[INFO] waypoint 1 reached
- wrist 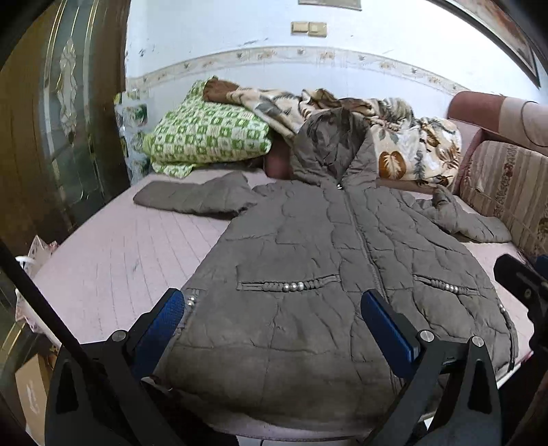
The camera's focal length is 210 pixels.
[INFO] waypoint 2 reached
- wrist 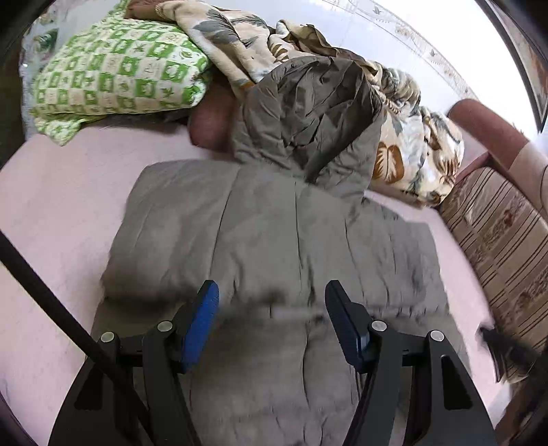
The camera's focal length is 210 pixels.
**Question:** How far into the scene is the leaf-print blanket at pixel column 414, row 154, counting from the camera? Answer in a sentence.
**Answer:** Its depth is about 44.4 cm.

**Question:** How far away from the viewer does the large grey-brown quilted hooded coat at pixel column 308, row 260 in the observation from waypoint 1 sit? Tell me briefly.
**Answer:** Approximately 30.6 cm.

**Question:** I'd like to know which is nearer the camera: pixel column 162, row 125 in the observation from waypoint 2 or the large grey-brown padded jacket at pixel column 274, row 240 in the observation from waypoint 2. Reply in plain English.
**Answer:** Should be the large grey-brown padded jacket at pixel column 274, row 240 in the observation from waypoint 2.

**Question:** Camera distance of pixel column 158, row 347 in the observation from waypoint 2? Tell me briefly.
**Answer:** 6.3 cm or so.

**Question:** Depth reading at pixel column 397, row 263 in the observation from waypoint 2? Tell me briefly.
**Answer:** 23.8 cm.

